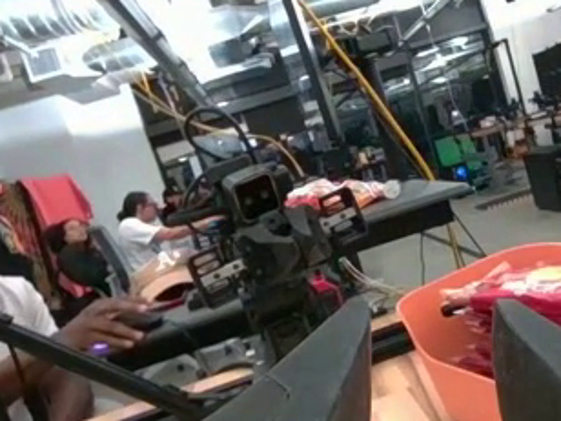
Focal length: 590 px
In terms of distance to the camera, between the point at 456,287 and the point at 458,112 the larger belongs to the point at 458,112.
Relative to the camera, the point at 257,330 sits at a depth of 0.78 m.
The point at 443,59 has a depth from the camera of 5.22 m.
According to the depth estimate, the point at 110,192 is 5.15 m from the camera.
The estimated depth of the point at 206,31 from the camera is 5.07 m.
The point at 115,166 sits 5.18 m from the camera.
